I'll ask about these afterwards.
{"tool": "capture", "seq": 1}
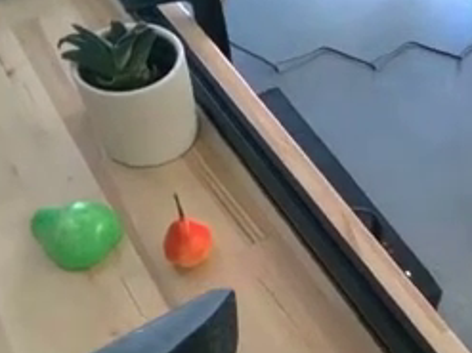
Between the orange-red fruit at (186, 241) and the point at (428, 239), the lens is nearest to the orange-red fruit at (186, 241).
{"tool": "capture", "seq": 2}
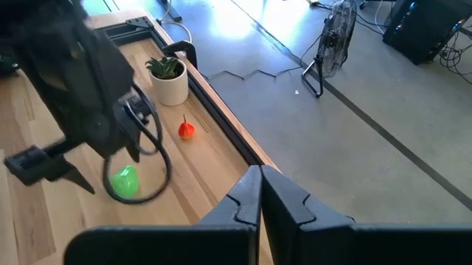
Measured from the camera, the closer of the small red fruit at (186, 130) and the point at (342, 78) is the small red fruit at (186, 130).
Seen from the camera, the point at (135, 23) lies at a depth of 0.671m.
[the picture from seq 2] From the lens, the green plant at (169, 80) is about 0.470m away.
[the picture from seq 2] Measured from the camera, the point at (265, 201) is 0.088m away.
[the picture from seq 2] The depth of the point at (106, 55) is 0.222m.
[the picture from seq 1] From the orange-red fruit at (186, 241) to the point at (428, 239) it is 1.122m.
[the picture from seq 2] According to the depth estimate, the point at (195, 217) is 0.385m from the camera.
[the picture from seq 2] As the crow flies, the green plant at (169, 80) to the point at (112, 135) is 0.229m.
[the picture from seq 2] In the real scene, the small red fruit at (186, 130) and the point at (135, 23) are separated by 0.418m, point to point.
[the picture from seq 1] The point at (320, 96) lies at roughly 1.760m from the camera.
